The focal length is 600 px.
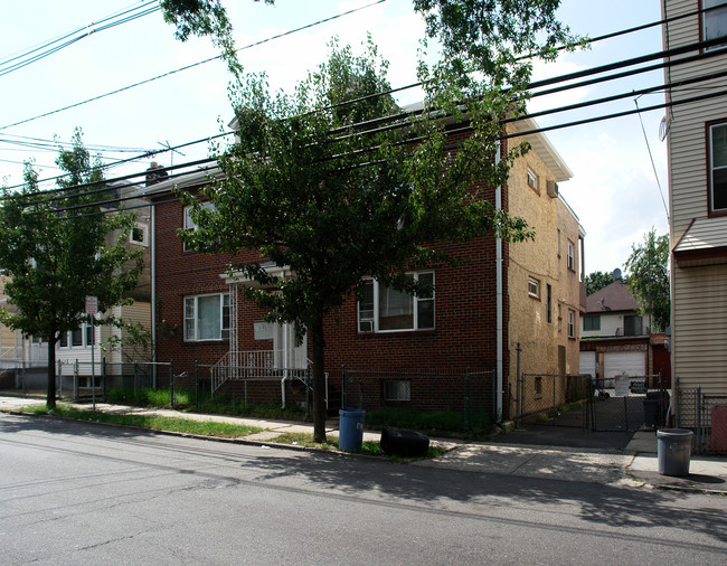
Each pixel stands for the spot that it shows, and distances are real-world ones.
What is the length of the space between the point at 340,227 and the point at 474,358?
5.39 metres

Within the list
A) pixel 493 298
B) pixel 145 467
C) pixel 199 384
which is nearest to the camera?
pixel 145 467

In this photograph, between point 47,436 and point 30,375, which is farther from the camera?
point 30,375

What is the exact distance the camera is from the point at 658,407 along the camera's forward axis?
1499 centimetres

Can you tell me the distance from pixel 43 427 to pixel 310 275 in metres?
7.90

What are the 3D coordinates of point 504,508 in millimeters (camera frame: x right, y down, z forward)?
(1718, 2737, 7328)

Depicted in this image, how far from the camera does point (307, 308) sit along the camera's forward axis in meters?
11.8

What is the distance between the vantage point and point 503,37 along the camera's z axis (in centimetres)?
1059

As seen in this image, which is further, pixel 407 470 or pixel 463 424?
pixel 463 424

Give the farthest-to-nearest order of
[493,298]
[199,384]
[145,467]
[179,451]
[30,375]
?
1. [30,375]
2. [199,384]
3. [493,298]
4. [179,451]
5. [145,467]

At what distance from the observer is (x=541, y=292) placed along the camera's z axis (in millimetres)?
18359

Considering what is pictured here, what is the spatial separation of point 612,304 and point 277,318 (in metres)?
40.3

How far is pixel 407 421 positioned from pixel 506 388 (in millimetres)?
2520

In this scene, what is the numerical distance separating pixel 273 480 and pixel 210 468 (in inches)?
56.5

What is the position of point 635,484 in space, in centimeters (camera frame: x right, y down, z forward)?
(403, 298, 892)

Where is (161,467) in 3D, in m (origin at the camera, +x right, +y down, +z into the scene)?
(-3.23, 2.94, 9.66)

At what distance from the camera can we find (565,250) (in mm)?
22391

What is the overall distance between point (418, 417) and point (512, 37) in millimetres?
8214

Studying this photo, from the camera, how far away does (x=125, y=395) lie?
19.5 meters

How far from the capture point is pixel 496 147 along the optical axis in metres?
11.0

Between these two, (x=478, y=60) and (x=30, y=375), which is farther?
(x=30, y=375)

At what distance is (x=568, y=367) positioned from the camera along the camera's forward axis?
22562 mm

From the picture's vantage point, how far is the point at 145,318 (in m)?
23.8
